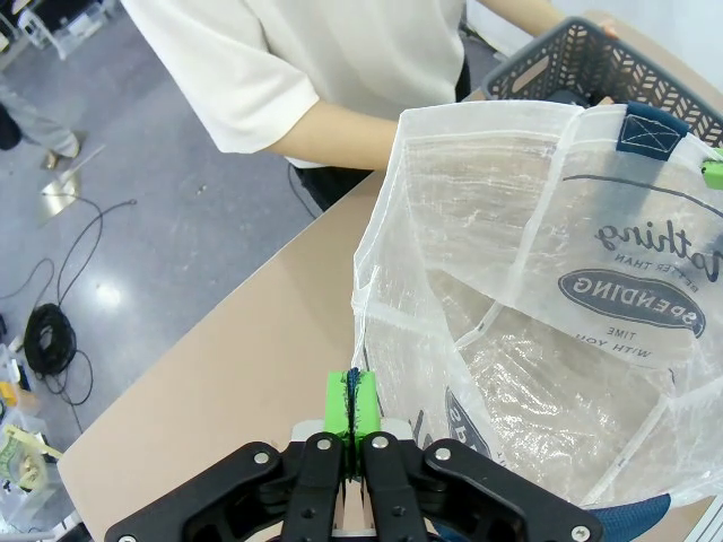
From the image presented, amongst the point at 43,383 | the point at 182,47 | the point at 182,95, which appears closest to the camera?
the point at 182,47

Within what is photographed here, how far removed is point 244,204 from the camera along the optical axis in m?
1.58

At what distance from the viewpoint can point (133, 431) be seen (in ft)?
1.41

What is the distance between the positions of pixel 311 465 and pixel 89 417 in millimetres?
1767

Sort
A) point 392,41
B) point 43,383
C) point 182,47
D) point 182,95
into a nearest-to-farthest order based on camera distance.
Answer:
point 182,47, point 392,41, point 43,383, point 182,95

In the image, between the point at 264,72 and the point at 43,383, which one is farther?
the point at 43,383

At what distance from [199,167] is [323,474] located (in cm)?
183.0

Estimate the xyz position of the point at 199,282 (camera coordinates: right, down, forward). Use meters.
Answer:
(-0.590, 0.012, 1.502)

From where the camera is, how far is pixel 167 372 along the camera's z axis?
1.468 ft

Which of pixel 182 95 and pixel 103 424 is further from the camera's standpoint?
pixel 182 95

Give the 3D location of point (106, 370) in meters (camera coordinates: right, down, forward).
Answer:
(-1.011, 0.375, 1.446)

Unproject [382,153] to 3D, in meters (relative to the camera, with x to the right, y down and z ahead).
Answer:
(0.030, -0.131, 0.408)

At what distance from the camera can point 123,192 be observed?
5.718ft

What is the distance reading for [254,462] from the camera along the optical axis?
0.10m

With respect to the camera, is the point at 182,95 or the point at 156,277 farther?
the point at 182,95

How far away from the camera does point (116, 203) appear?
5.669ft

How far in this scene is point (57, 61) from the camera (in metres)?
2.52

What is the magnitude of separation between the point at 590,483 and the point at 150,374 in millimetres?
501

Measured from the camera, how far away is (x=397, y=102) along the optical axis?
1.633 ft

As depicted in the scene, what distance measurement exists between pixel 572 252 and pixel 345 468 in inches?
9.76

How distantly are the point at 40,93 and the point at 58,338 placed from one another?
2.31 meters

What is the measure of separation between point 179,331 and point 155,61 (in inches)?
70.48

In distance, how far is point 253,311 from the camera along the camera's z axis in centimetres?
45.4
